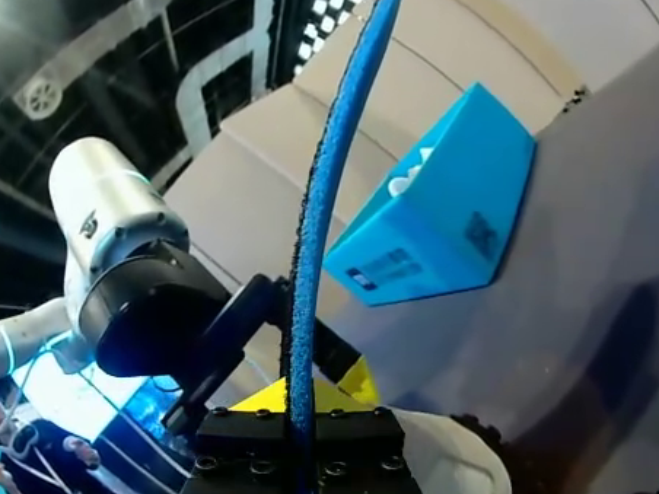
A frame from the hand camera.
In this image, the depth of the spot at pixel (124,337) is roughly 0.4 feet.
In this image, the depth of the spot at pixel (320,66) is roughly 6.9 feet.
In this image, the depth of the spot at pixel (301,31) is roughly 13.8 feet.
